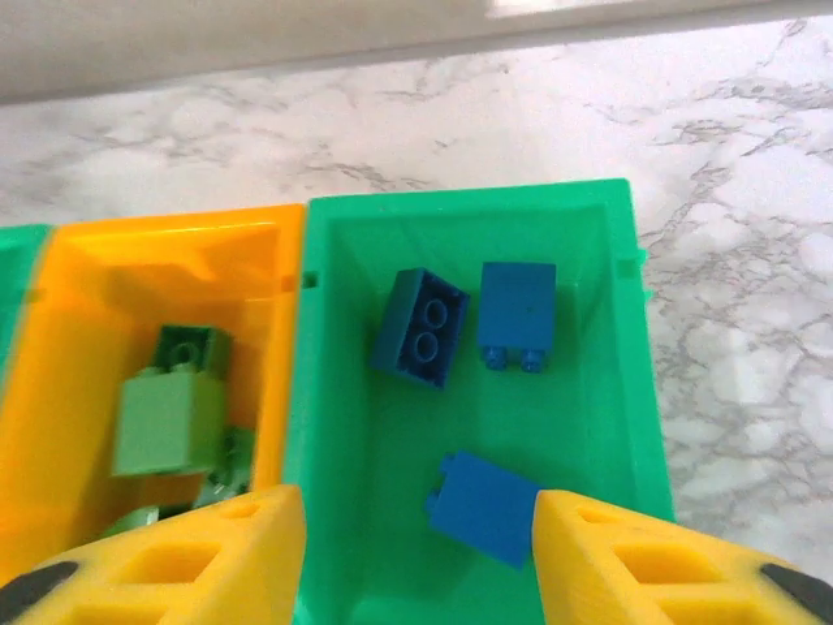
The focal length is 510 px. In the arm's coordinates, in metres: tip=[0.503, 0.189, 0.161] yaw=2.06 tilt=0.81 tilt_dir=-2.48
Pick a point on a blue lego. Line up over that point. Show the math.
Blue lego: pixel (484, 504)
Going straight down, the gripper lands at: (473, 512)
Offset right in the image ≈ 0.005 m
Offset up in the image ≈ 0.002 m
Image right, in the arm's axes = (cos(yaw), sin(yaw)) = (cos(2.06), sin(2.06)) = (-0.470, 0.883)
Image up, in the arm's axes = (-sin(yaw), cos(yaw)) = (-0.883, -0.470)
Move = offset right × image right + offset up × image up = 0.005 × (-0.470, 0.883) + 0.002 × (-0.883, -0.470) = (-0.004, 0.003) m
New position = tip + move = (0.503, 0.189) + (-0.004, 0.003) = (0.499, 0.192) m
Distance to move = √((-0.004)² + 0.003²) = 0.005 m
Lined up already (within 0.02 m)? 0.005 < 0.02, so yes
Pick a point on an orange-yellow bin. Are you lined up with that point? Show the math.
Orange-yellow bin: pixel (120, 279)
Going straight down, the gripper lands at: (473, 512)
Offset right in the image ≈ -0.158 m
Offset up in the image ≈ 0.100 m
Image right, in the arm's axes = (cos(yaw), sin(yaw)) = (cos(2.06), sin(2.06)) = (-0.470, 0.883)
Image up, in the arm's axes = (-sin(yaw), cos(yaw)) = (-0.883, -0.470)
Move = offset right × image right + offset up × image up = -0.158 × (-0.470, 0.883) + 0.100 × (-0.883, -0.470) = (-0.014, -0.187) m
New position = tip + move = (0.503, 0.189) + (-0.014, -0.187) = (0.489, 0.002) m
Distance to move = √((-0.014)² + (-0.187)²) = 0.188 m
Lined up (within 0.02 m)? 0.188 ≥ 0.02, so no
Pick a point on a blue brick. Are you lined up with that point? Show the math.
Blue brick: pixel (516, 326)
Going straight down, the gripper lands at: (473, 512)
Offset right in the image ≈ 0.021 m
Offset up in the image ≈ 0.073 m
Image right, in the arm's axes = (cos(yaw), sin(yaw)) = (cos(2.06), sin(2.06)) = (-0.470, 0.883)
Image up, in the arm's axes = (-sin(yaw), cos(yaw)) = (-0.883, -0.470)
Move = offset right × image right + offset up × image up = 0.021 × (-0.470, 0.883) + 0.073 × (-0.883, -0.470) = (-0.074, -0.016) m
New position = tip + move = (0.503, 0.189) + (-0.074, -0.016) = (0.429, 0.173) m
Distance to move = √((-0.074)² + (-0.016)²) = 0.076 m
Lined up (within 0.02 m)? 0.076 ≥ 0.02, so no
